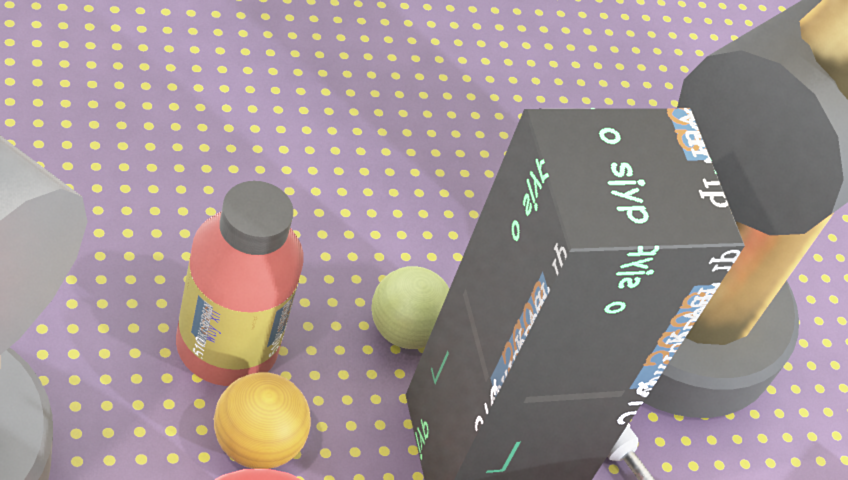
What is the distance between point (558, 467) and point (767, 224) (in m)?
0.14

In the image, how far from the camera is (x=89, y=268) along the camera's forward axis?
0.73 metres

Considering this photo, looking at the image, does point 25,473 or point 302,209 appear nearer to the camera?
point 25,473

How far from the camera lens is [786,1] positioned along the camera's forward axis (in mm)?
971

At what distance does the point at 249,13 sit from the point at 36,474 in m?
0.33

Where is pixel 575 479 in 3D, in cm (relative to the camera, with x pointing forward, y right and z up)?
(68.4, 6.8, -10.8)

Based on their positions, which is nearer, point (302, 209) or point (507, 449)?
point (507, 449)

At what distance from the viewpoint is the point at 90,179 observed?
29.98 inches

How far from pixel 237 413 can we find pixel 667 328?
0.631ft

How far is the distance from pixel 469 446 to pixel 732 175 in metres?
0.16

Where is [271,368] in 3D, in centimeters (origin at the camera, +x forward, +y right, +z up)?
(71.9, -7.2, -6.1)

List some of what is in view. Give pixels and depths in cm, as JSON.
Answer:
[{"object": "ball", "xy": [262, 420], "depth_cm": 65.5}, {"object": "box", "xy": [571, 294], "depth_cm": 55.3}]

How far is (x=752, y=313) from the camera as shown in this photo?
727 mm

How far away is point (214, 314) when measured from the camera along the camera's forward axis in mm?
666

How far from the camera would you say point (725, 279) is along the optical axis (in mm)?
703

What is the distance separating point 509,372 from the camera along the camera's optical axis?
1.939 feet

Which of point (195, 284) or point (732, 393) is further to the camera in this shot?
point (732, 393)

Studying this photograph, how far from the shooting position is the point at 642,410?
0.75m
